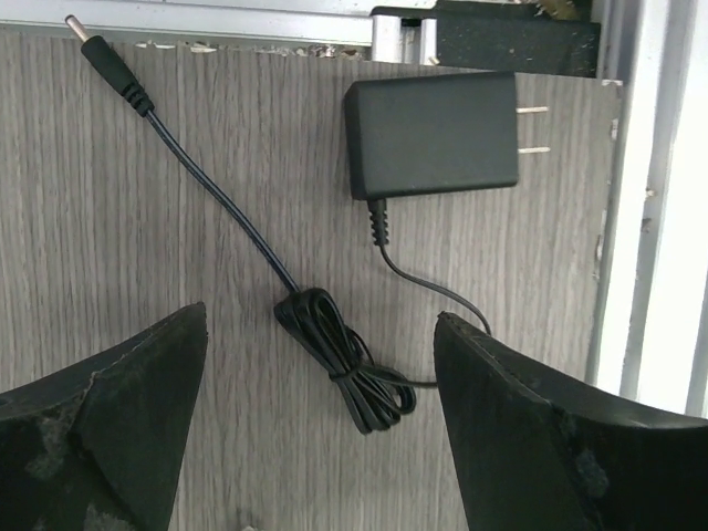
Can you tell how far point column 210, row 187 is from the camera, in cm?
15.8 cm
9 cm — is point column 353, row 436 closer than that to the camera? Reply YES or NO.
NO
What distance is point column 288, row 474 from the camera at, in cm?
17.9 cm
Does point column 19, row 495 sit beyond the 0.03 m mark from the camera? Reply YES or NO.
YES
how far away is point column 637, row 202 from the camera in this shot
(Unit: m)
0.181 m
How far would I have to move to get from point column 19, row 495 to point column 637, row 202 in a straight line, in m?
0.199 m
